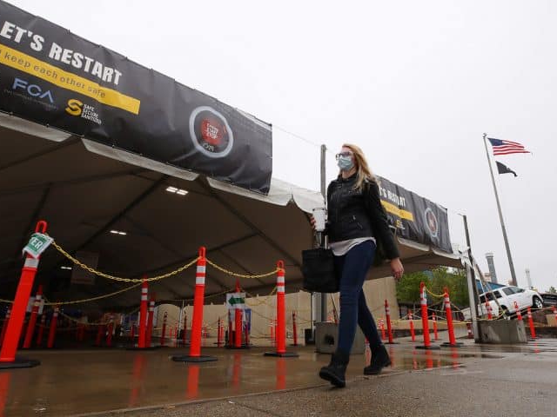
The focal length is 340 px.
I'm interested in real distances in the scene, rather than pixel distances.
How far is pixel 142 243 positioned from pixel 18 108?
248 inches

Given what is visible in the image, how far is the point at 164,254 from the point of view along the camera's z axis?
10158 mm

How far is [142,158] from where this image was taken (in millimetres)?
4521

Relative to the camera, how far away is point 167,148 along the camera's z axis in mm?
4700

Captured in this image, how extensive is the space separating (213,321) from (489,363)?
986 inches

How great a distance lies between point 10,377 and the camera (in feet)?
9.31

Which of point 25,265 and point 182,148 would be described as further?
point 182,148

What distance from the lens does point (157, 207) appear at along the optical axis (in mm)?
7250

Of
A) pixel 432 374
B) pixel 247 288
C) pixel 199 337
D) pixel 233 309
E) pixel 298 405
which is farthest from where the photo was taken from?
pixel 247 288

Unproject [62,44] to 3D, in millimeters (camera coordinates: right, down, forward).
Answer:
(-2579, -1957, 4078)

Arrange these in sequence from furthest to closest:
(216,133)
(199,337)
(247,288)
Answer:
(247,288) → (216,133) → (199,337)

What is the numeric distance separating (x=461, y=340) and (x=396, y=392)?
12.1m

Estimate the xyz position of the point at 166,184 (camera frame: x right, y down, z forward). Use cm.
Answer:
(-206, -44, 629)

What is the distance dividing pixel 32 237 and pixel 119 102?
191cm

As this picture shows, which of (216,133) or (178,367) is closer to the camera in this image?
(178,367)

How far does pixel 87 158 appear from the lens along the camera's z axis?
516 cm

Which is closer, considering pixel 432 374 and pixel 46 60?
pixel 432 374

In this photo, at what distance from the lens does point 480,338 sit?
951cm

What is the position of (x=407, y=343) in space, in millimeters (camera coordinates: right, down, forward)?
(4139, 4330, 10902)

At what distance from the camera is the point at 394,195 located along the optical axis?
8211 millimetres

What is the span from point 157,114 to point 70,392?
355 centimetres

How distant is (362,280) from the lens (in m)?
2.51

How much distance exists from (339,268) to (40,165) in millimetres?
5018
